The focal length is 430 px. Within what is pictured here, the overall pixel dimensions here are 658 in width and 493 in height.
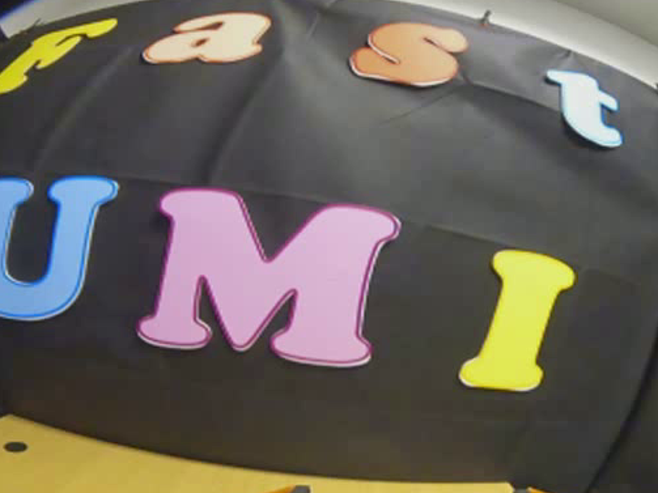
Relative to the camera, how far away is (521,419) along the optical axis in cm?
69.3

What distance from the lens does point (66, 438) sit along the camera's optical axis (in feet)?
2.18

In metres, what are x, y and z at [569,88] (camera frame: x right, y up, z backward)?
(0.542, 0.480, -0.830)

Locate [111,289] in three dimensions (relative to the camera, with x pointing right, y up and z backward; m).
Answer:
(-0.385, -0.062, -0.659)

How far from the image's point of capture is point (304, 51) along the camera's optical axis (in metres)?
0.76

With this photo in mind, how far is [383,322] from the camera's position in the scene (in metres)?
0.69

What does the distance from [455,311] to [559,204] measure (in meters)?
0.35

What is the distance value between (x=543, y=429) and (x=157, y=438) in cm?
78.0

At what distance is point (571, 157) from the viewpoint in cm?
78.5

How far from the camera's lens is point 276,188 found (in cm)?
71.0

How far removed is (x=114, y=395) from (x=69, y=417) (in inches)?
5.28

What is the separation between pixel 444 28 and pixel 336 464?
107.5 centimetres

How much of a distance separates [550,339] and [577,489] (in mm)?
460

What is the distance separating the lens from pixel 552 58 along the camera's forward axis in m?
0.84

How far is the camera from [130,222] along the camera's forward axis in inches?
26.74

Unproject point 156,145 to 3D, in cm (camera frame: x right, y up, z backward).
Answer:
(-32.1, 22.3, -70.5)

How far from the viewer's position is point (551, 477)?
2.239ft

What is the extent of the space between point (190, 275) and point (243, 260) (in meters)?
0.10
